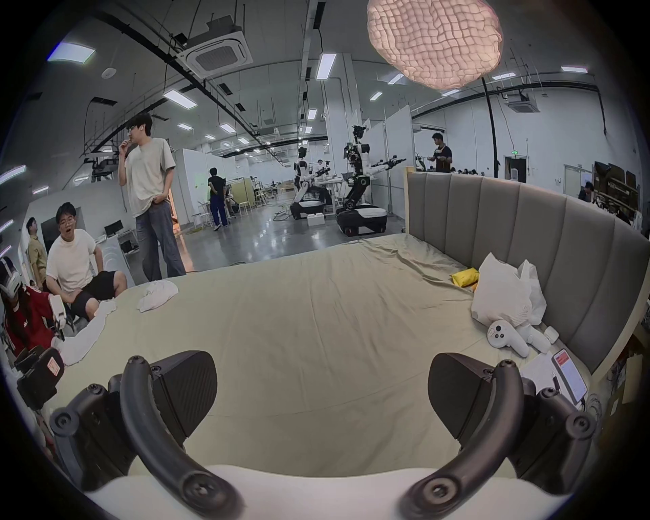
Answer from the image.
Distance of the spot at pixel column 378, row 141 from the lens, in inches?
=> 121.0 in from the camera.
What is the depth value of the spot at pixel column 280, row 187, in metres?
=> 6.287 m or so.
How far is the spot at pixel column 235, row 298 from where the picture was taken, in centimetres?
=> Somewhere near 65.3 cm.
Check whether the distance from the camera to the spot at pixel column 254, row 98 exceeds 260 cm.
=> Yes
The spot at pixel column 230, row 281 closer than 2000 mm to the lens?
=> Yes
